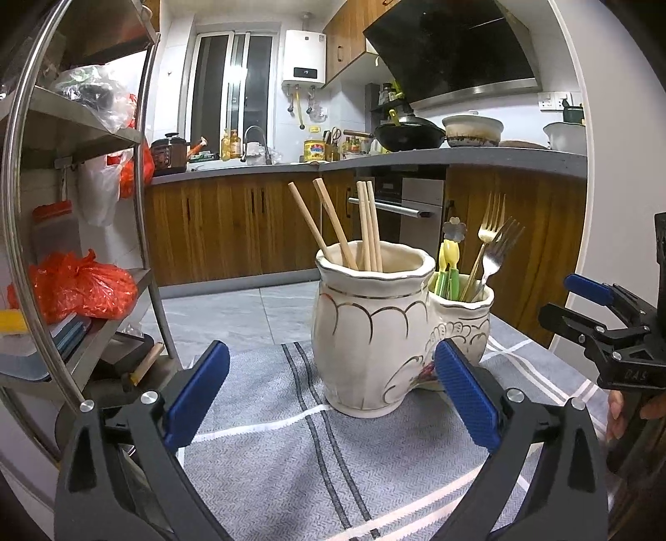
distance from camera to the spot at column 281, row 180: 1.469 m
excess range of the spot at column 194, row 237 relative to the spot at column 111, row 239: 0.495 m
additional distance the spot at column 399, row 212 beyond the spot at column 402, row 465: 0.626 m
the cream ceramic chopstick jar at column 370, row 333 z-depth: 0.154 m
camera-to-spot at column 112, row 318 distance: 0.379 m
